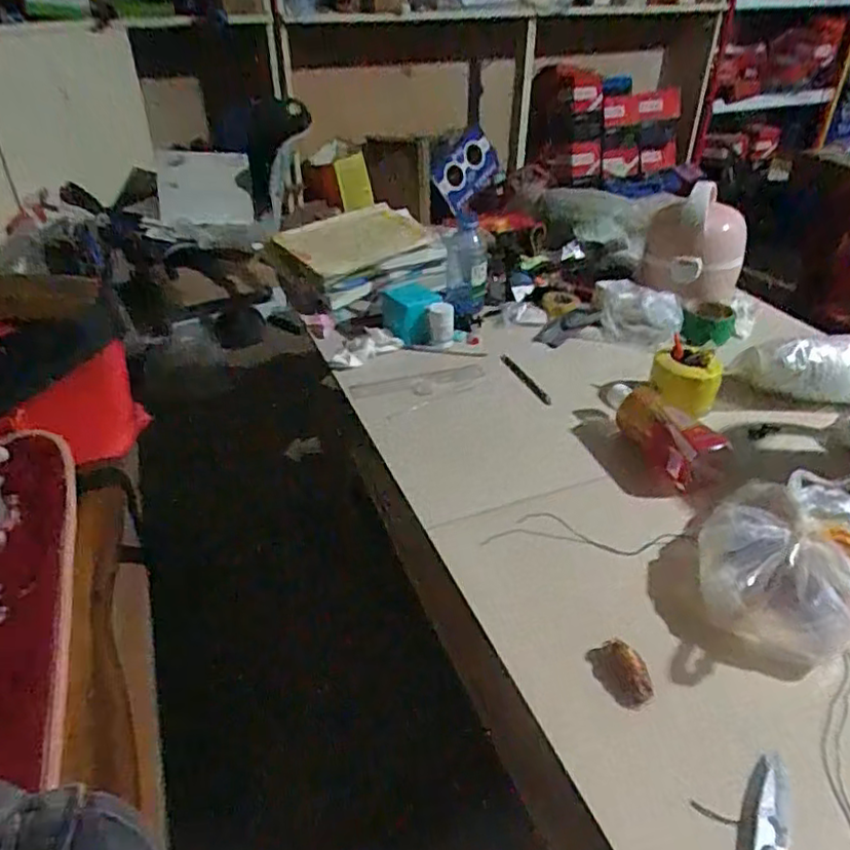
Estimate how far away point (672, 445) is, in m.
0.770
